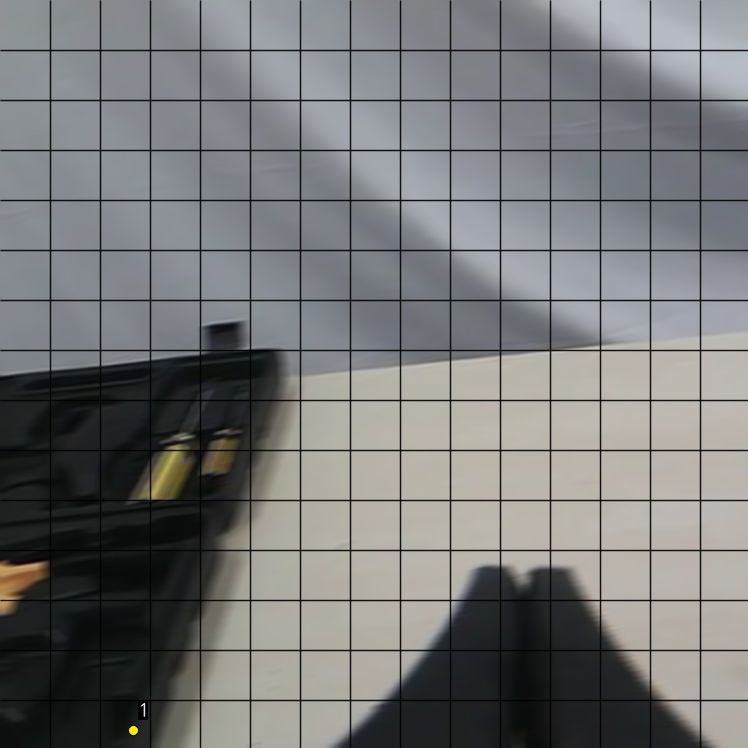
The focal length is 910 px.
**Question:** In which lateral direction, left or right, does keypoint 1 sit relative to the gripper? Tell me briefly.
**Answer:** Left.

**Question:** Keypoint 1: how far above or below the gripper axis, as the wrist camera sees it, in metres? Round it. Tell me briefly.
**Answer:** A correction of 0.17 m down.

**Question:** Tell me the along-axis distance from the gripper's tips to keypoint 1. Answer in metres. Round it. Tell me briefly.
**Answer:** 0.19 m ahead.

